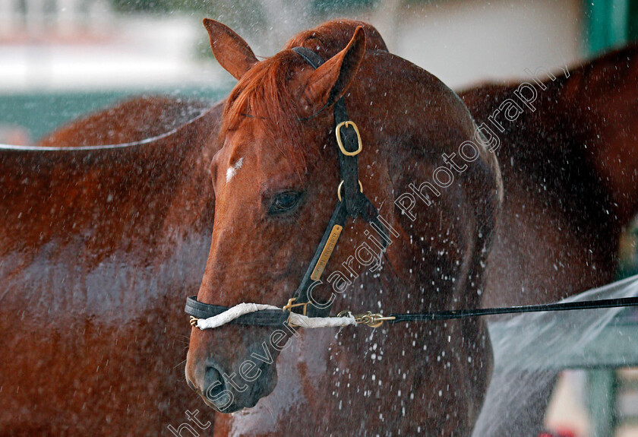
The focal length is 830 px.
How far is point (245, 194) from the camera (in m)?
1.330
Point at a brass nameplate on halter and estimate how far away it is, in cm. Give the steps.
Pixel: (326, 252)
Endpoints: (314, 280), (339, 226)
Size in pixels = sqrt((339 - 314)^2 + (280 - 226)^2) = 60 px
Real size ≈ 10.0 cm
Depth = focal length * real size / size in pixels = 830 * 10.0 / 60 = 138.3 cm
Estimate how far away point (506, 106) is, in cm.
208.6
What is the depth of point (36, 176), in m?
1.793
